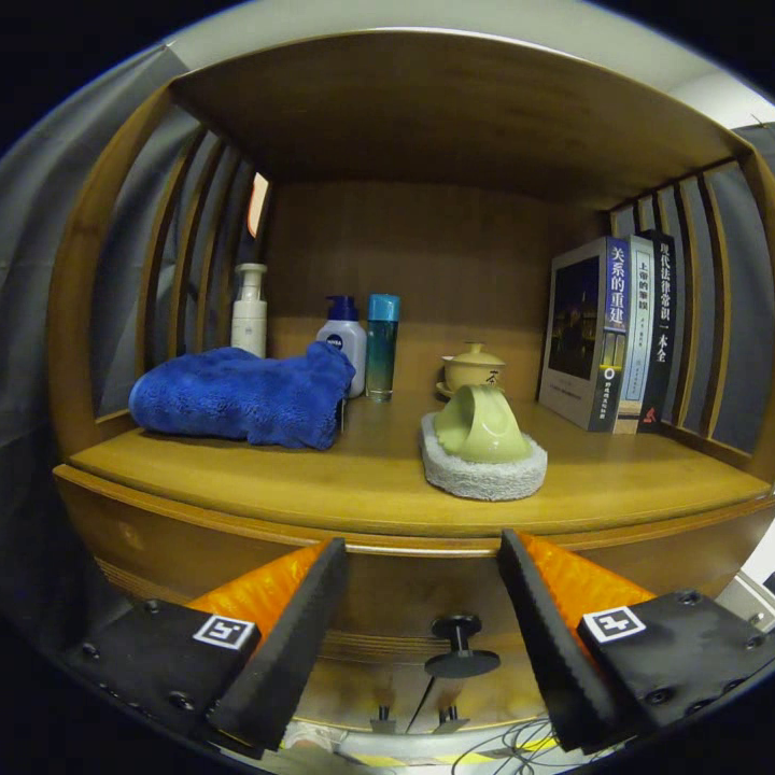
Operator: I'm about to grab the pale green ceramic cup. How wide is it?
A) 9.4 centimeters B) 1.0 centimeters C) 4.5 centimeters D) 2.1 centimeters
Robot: C) 4.5 centimeters
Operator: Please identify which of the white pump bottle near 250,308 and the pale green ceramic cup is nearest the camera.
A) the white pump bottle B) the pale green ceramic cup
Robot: B) the pale green ceramic cup
